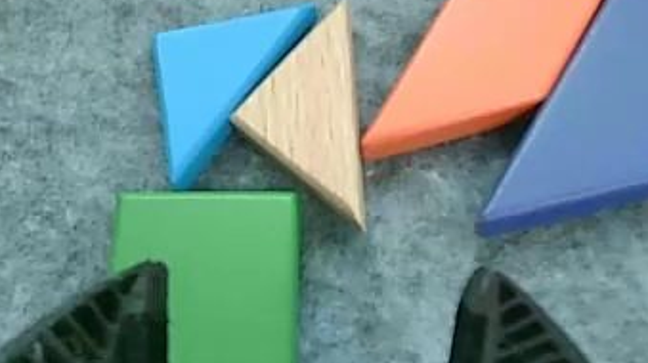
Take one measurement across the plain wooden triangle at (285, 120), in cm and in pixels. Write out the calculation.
Physical span ≈ 2.3 cm
Opposite edges: (236, 124), (356, 115)
Span in pixels = √((356 - 236)² + (124 - 115)²) = 120 px
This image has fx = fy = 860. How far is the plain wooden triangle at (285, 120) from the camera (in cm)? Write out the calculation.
Distance = focal length × physical span / span in pixels = 860 × 2.3 / 120 = 16.5 cm
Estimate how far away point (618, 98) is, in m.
0.151
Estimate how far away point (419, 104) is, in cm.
15.9
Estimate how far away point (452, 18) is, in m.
0.164
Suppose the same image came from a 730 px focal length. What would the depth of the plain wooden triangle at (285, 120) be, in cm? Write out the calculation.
Distance = focal length × physical span / span in pixels = 730 × 2.3 / 120 = 14.0 cm
